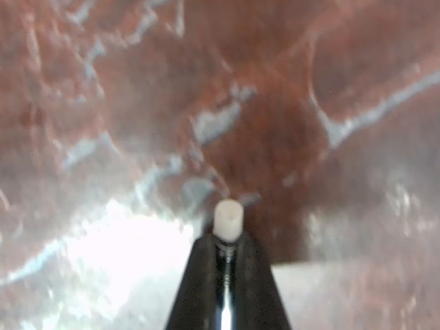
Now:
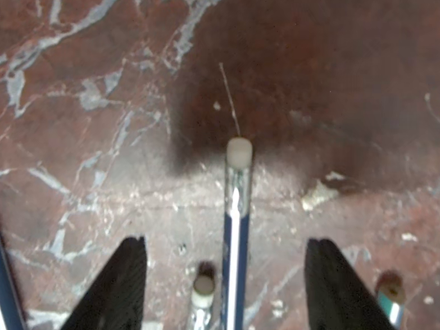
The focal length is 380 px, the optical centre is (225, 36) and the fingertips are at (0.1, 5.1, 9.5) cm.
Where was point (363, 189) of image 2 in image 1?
out of view
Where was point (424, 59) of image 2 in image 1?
[352, 322]
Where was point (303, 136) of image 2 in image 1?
out of view
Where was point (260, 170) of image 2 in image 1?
out of view
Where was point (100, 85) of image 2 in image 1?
[38, 326]
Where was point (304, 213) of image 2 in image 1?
out of view
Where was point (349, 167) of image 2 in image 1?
out of view
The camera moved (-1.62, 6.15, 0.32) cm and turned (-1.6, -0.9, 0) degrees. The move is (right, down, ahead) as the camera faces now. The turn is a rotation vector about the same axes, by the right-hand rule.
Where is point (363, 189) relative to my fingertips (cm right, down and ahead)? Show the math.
Match in image 1: out of view, so can't triangulate
Depth ≈ 10.8 cm
Right of the camera ≈ 4.0 cm
Down from the camera ≈ 4.0 cm
From the fingertips = (right, down, depth) - fingertips = (4.0, 4.0, 10.8) - (0.1, 5.1, 9.5) = (3.9, -1.1, 1.3) cm
Between the fingers? no
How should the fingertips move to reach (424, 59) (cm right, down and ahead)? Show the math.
Match in image 1: (352, 322)
Lens distortion: small
Corrected for the turn = (352, 322) rotated by (1.6, 0.9, 0) degrees = (356, 307)
Shift in y = 307 - 59 = 248 px
Pixels from centre = 307 - 36 = 271 px
Depth = (focal length * move down - pixels from centre * move ahead) / shift = (380 * 6.15 - 271 * 0.32) / 248 = (2337 - 86.72) / 248 = 2250.28 / 248 = 9.1 cm
Right of the camera = (x - centre x) * depth / focal length = (424 - 225) * 9.1 / 380 = 4.8 cm
Down from the camera = (y - centre y) * depth / focal length = (59 - 36) * 9.1 / 380 = 0.6 cm
From the fingertips = (right, down, depth) - fingertips = (4.8, 0.6, 9.1) - (0.1, 5.1, 9.5) = (4.7, -4.5, -0.4) cm
Between the fingers? no
